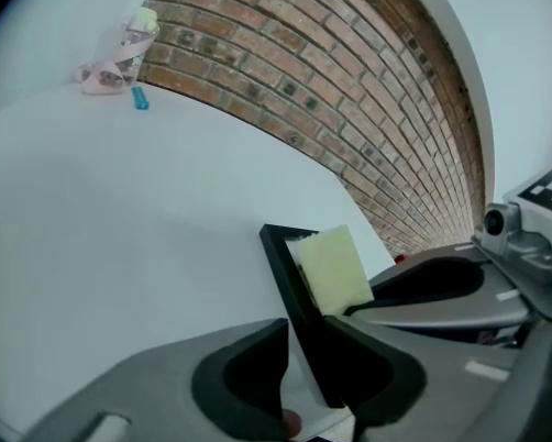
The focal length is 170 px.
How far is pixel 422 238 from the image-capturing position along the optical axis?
41.38 inches

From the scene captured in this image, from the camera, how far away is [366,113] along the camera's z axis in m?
0.472

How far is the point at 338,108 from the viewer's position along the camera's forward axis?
18.21 inches

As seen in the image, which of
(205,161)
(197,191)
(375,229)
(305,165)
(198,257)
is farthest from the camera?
(375,229)

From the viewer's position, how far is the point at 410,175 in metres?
0.646

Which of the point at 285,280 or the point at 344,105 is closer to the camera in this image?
the point at 285,280

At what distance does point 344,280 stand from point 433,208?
1.258 m

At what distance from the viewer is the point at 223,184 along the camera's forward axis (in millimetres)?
184

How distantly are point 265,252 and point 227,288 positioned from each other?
1.91 inches

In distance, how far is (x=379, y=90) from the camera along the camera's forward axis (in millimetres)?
416

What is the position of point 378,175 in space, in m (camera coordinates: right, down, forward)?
(0.444, -0.213, 0.638)

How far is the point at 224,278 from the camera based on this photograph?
106mm

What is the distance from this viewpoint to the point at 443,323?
43 millimetres

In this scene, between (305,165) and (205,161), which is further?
(305,165)

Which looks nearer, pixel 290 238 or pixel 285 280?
pixel 285 280

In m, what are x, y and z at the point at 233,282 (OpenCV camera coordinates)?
(-0.029, 0.040, 0.107)

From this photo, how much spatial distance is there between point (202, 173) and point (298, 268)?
0.472ft

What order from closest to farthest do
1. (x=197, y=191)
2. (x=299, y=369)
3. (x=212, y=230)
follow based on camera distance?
(x=299, y=369), (x=212, y=230), (x=197, y=191)

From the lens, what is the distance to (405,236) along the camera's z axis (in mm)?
997

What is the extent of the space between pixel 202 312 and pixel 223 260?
0.132 ft

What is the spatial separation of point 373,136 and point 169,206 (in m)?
0.668

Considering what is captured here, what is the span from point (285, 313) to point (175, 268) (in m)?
0.078

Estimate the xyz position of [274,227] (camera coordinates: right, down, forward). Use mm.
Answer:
(-2, 6, 156)
